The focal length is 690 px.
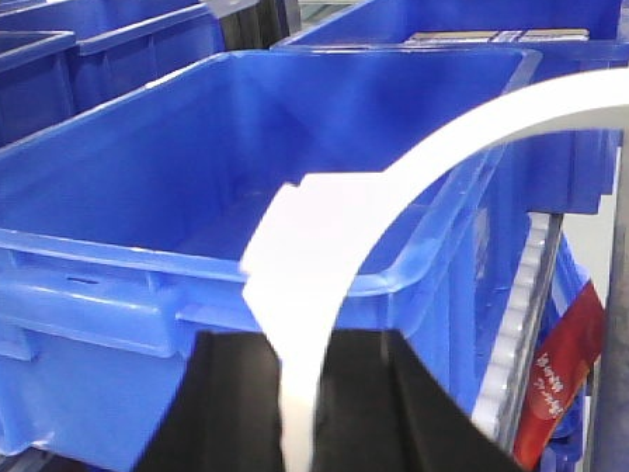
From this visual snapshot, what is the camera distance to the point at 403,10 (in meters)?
1.046

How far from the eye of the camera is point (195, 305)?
33.1 centimetres

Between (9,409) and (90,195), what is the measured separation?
0.588 ft

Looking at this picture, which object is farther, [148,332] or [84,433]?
[84,433]

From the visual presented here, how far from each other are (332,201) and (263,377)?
0.036 meters

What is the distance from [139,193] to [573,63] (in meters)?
0.400

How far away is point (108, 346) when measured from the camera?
34.3 cm

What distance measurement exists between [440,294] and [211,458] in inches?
11.05

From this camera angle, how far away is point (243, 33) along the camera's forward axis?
989 mm

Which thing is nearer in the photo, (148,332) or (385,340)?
(385,340)

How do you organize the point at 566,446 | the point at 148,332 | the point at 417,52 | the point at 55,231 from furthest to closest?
the point at 566,446
the point at 417,52
the point at 55,231
the point at 148,332

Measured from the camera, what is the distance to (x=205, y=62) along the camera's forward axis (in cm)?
68.0

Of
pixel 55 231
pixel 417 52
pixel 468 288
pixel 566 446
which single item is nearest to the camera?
pixel 468 288

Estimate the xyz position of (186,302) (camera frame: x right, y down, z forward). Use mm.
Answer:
(-61, 32, 332)

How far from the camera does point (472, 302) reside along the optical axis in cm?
43.1

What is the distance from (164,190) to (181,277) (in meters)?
0.330

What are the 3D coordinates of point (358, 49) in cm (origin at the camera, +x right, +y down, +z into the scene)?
(4.3, -18.3, 67.1)

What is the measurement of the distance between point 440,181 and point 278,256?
46.6 centimetres

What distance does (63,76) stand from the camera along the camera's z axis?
0.801 meters

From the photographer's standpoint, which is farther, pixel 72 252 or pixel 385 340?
pixel 72 252

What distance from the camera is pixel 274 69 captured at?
70.0cm

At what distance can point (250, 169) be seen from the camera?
76.0 centimetres

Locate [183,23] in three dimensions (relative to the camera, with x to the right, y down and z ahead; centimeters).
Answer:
(-18.9, -30.6, 97.6)
